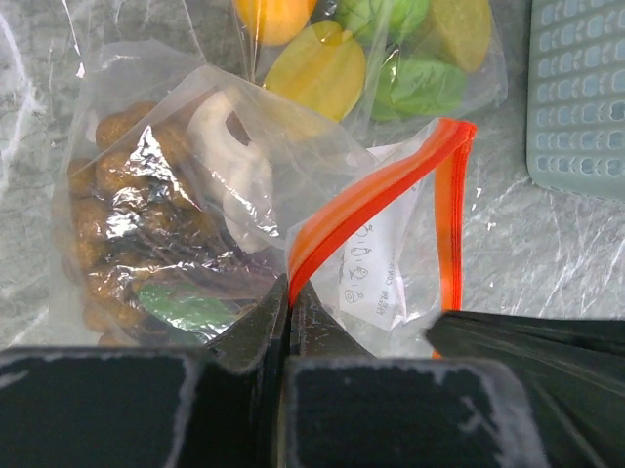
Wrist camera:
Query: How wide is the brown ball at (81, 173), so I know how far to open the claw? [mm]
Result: 17 millimeters.
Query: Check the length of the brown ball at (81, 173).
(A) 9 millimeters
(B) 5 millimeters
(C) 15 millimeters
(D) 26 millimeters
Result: D
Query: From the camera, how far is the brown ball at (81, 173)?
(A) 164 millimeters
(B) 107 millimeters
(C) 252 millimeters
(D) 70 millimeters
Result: C
